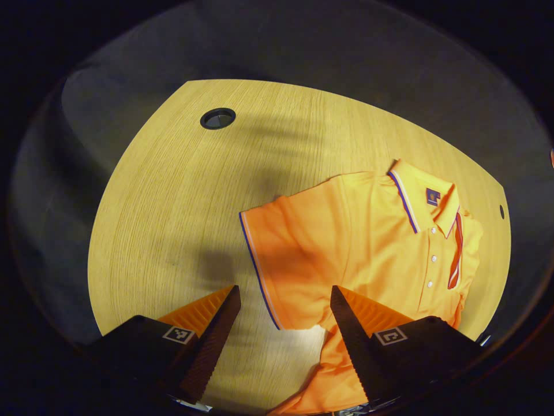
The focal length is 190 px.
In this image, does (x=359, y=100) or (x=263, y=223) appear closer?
(x=263, y=223)

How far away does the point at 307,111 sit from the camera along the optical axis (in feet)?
0.863

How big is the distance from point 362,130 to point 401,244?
210mm

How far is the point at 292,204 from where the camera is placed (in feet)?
0.687

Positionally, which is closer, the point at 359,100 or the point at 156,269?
the point at 156,269

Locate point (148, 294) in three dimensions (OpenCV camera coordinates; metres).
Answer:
(-0.163, 0.121, 0.164)

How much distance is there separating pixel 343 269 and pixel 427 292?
0.506 feet

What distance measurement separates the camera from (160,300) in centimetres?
16.4

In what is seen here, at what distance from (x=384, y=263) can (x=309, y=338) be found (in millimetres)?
138

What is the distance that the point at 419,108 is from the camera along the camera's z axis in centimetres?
25.2

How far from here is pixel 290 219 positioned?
0.670 feet

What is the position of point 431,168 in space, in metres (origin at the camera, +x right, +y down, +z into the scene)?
(0.284, -0.086, 0.246)

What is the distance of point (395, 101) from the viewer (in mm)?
267

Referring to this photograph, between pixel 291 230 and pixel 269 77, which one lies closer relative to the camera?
pixel 291 230

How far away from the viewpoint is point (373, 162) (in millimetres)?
237

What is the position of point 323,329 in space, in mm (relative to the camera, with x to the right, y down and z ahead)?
(53, 160, 166)

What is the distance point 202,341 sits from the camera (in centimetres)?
6.3

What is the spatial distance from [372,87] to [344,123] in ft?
0.458

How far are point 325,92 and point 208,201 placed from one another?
0.312 m

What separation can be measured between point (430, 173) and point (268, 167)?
0.287m

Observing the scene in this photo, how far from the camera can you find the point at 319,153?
23.6 centimetres
